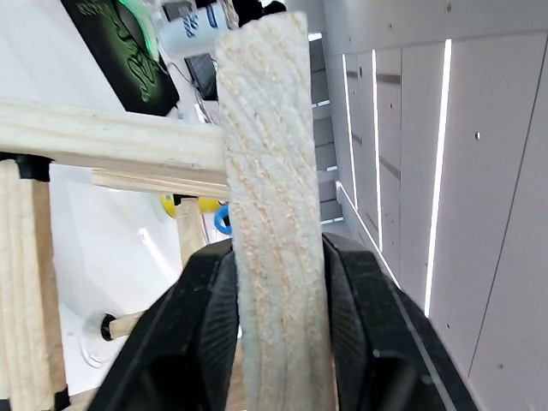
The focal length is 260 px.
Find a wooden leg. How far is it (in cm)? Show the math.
Position in the image: (274, 188)
Opposite edges: (230, 217), (318, 210)
Size in the image = √((318 − 230)² + (217 − 210)²) = 88 px
Actual size ≈ 2.5 cm
Depth = focal length × actual size ÷ size in the image = 260 × 2.5 ÷ 88 = 7.4 cm
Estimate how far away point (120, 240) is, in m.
0.337
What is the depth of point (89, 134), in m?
0.093
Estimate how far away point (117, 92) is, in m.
0.404
